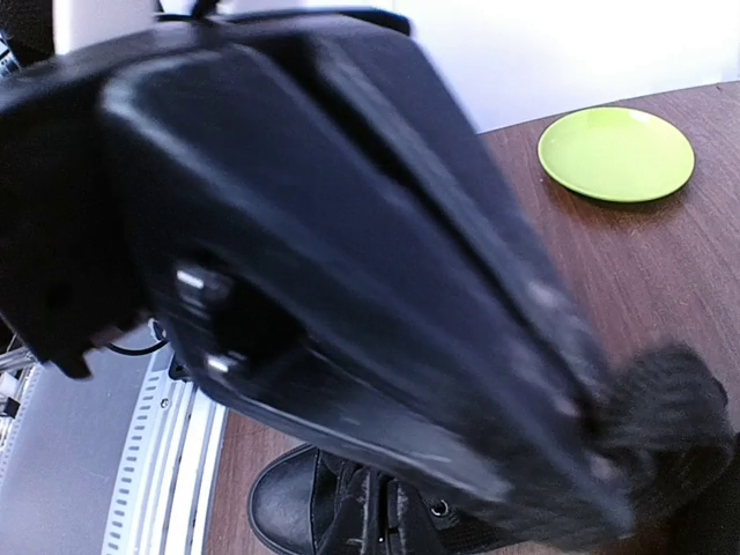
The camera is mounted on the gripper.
The green plate is it farther from camera than the surface at (369, 476)? If something is missing from the image, reply not visible.
Yes
Estimate the distance between the camera and the surface at (680, 324). In centimetres, please.
Somewhere near 20.1 cm.
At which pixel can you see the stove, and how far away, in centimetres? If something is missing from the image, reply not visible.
not visible
